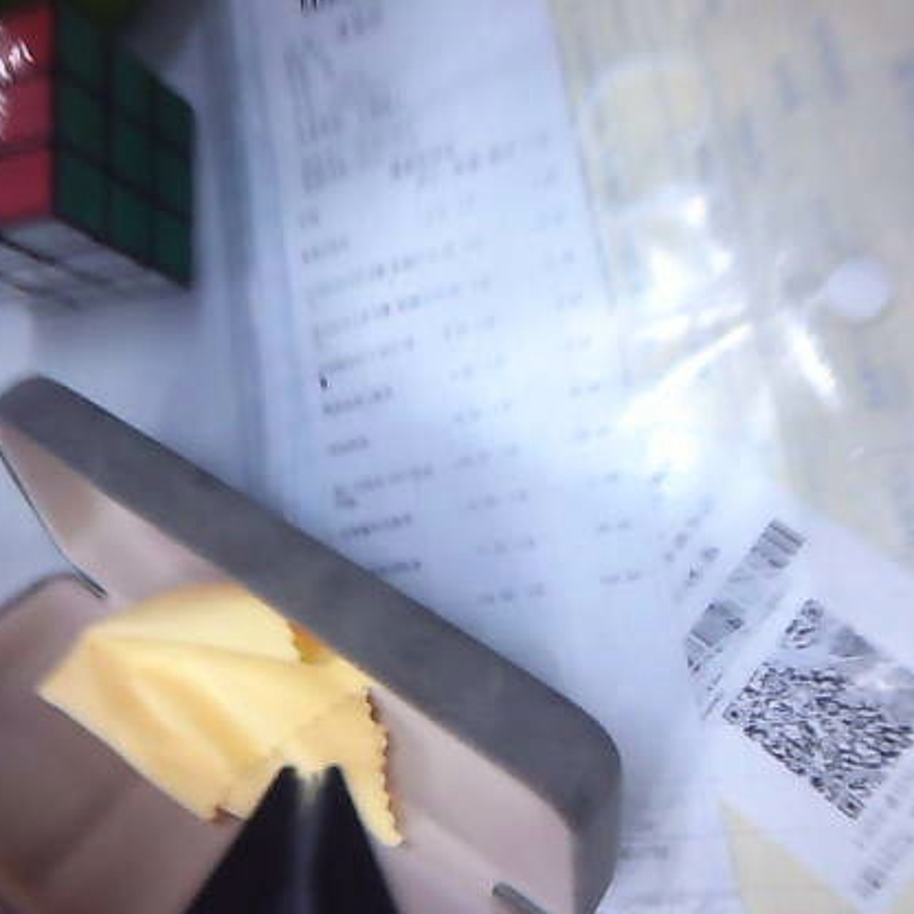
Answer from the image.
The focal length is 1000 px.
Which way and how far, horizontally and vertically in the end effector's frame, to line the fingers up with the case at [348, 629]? left by 0.1 inches, then down by 2.1 inches
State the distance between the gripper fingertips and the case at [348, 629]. ~3.5 inches
